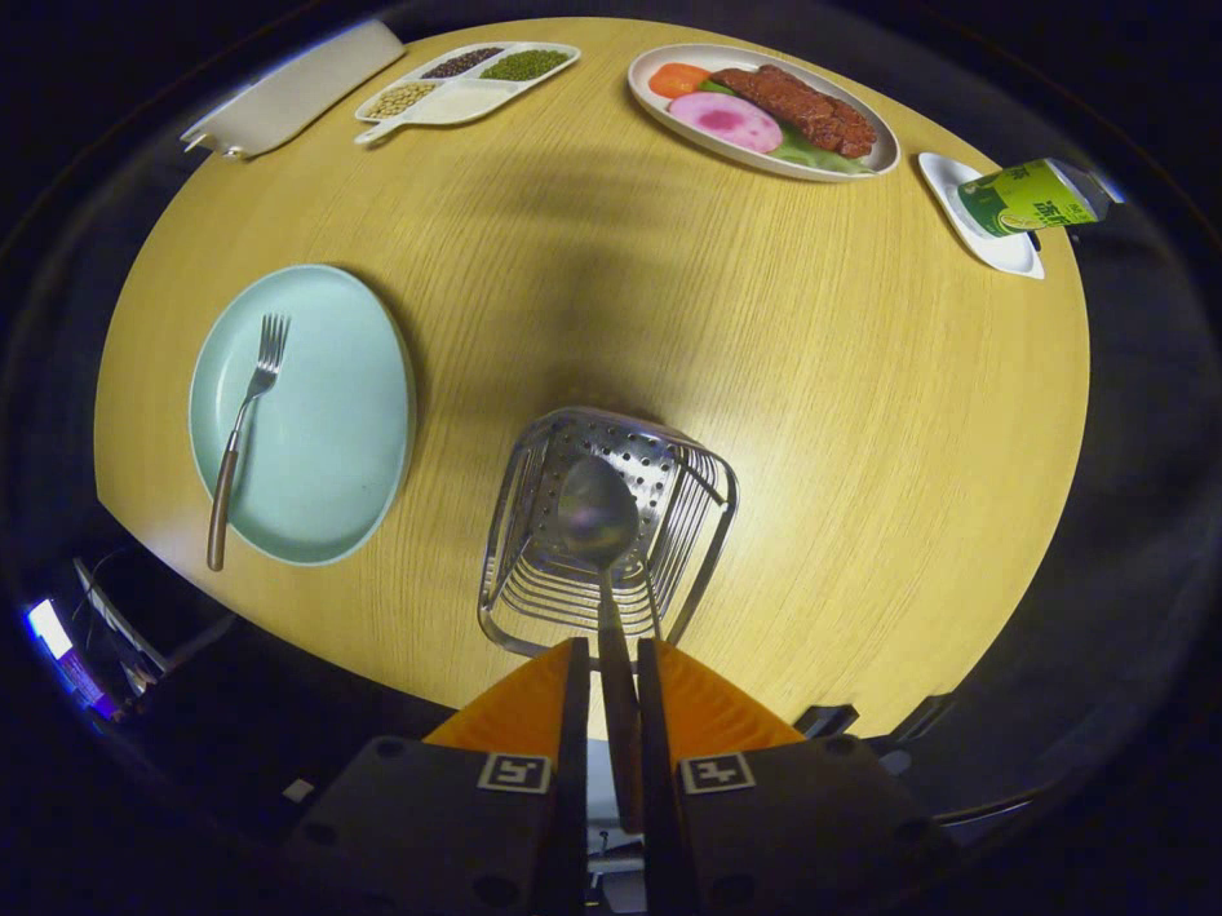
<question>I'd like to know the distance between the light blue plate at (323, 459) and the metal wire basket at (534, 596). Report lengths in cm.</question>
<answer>17.1 centimeters</answer>
